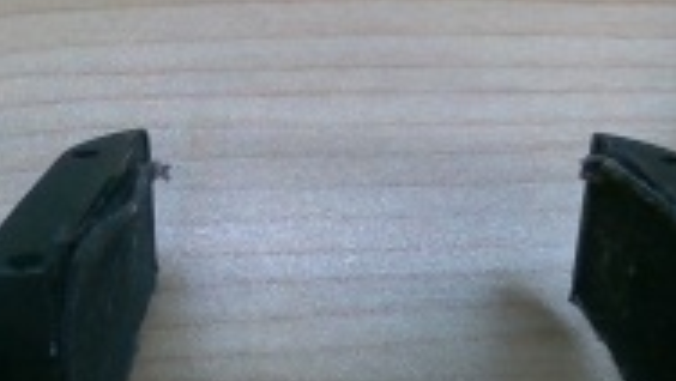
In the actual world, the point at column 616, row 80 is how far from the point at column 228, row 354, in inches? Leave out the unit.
3.1

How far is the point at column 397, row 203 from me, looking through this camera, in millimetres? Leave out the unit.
121

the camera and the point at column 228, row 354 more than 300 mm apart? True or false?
false

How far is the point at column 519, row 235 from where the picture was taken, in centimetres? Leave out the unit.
12.0

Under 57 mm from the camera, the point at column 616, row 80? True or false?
false

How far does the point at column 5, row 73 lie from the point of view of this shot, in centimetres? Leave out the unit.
12.3

